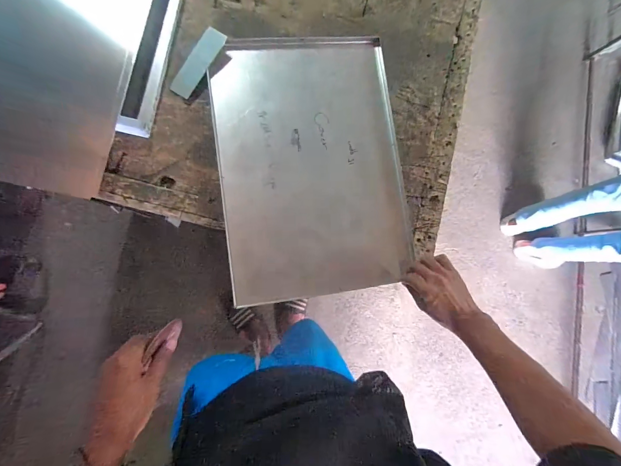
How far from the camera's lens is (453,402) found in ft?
4.659

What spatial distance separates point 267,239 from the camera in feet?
1.911

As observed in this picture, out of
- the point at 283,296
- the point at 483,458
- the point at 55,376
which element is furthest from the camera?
the point at 483,458

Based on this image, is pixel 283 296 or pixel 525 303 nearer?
pixel 283 296

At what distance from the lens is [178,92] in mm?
570

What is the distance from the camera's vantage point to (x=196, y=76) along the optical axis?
573 mm

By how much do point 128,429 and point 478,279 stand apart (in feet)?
5.051

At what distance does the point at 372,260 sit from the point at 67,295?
1324 mm

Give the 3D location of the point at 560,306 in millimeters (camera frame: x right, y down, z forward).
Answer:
(1231, 360, 1515)

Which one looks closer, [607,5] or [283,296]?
[283,296]

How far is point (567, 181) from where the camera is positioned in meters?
1.585

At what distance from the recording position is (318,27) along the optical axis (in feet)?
2.043

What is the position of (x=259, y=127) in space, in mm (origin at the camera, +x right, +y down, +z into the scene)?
(-98, -201, 586)

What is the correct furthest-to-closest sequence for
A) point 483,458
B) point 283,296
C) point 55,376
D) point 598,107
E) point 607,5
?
point 607,5
point 598,107
point 483,458
point 55,376
point 283,296

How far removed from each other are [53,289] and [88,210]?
340 mm

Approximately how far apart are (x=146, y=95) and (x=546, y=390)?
77.7cm

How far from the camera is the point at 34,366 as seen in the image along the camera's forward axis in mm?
1208

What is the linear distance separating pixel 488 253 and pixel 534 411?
124.7 centimetres

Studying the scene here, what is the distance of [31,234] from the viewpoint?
3.841 feet

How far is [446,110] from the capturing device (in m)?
0.650

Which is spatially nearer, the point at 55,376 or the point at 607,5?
the point at 55,376

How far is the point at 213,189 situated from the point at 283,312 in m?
0.861

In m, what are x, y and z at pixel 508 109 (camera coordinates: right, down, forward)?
(1.048, -0.651, 1.625)
